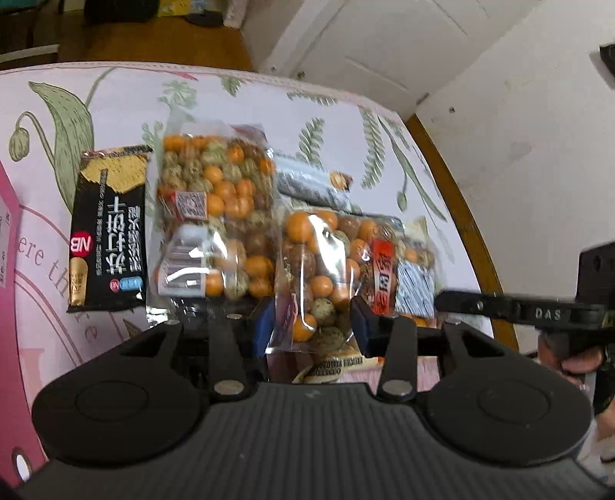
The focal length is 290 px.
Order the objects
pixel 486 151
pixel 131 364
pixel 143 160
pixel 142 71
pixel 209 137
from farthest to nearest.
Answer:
pixel 486 151 → pixel 142 71 → pixel 209 137 → pixel 143 160 → pixel 131 364

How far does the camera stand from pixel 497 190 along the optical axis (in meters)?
1.249

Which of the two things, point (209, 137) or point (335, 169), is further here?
point (335, 169)

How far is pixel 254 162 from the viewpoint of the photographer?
0.214 m

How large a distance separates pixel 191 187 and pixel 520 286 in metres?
1.551

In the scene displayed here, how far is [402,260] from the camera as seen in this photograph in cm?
20.5

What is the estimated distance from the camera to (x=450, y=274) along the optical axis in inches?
13.33

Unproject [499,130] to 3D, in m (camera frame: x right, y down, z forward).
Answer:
(0.986, -0.561, 1.196)

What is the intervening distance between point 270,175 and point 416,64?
56.60 inches

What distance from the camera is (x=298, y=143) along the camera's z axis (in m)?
0.296

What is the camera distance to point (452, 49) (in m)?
1.129

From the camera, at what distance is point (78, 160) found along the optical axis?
0.162m

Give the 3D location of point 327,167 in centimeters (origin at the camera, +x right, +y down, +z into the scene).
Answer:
(1.7, -7.5, 30.1)

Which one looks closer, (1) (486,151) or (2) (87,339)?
(2) (87,339)

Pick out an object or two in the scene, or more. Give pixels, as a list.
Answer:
- clear snack bags [323, 269]

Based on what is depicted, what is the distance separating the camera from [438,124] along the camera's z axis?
1484 mm

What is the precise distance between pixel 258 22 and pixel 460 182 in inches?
52.90

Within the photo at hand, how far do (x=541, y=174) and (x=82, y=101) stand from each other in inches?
63.02
